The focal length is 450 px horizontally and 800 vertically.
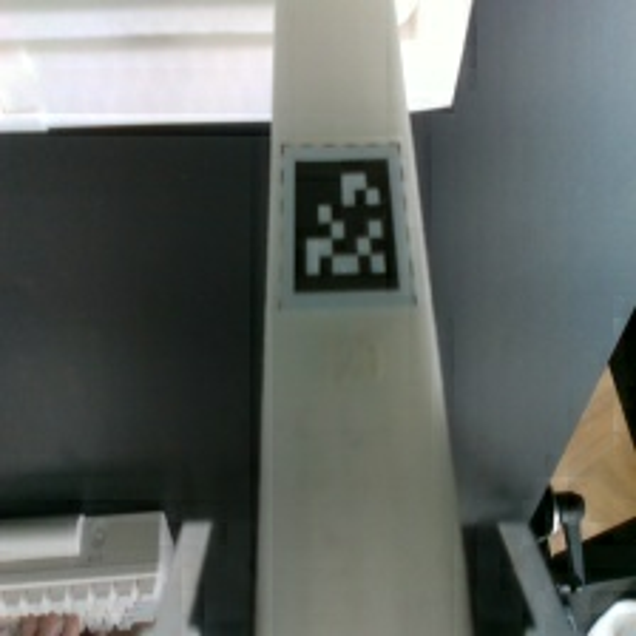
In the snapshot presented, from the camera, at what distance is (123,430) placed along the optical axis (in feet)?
1.149

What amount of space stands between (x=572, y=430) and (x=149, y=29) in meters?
0.383

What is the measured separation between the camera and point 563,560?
53.8 cm

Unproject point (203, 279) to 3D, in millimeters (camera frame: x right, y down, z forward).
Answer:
(-75, -12, 281)

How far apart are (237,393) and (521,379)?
22.1cm

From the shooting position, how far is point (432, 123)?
0.238 m

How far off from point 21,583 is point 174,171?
0.942 feet

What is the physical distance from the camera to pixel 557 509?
507 millimetres

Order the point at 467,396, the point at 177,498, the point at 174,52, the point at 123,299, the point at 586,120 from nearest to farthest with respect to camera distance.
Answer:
1. the point at 174,52
2. the point at 586,120
3. the point at 123,299
4. the point at 467,396
5. the point at 177,498

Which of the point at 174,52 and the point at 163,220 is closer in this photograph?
the point at 174,52

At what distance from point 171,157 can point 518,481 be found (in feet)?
1.185

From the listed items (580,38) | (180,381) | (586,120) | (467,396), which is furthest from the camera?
(467,396)

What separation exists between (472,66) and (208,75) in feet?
0.423

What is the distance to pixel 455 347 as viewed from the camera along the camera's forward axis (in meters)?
0.330

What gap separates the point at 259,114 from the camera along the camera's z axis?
0.191m

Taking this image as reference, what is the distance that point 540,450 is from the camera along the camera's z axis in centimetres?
40.8

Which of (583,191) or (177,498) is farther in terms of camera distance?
(177,498)

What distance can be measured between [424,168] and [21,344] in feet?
0.873

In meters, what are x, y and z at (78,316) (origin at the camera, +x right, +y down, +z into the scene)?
(-0.156, 0.001, 0.288)

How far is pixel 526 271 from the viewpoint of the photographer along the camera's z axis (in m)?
0.297

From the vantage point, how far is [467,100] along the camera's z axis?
23.3 cm

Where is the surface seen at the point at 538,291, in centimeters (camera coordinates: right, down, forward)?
(14.7, -0.8, 30.7)

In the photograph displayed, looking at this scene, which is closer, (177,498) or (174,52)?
(174,52)
